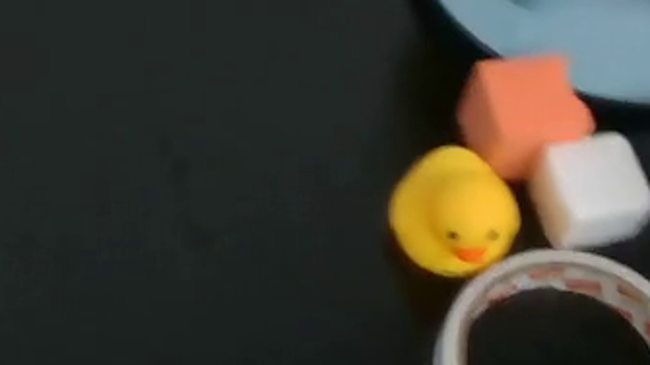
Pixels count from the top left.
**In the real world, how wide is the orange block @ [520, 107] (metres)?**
roughly 0.05 m

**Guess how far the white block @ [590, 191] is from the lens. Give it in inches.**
roughly 18 in

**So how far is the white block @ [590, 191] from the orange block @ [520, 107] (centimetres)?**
roughly 4 cm

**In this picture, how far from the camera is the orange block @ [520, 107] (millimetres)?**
roughly 477 mm

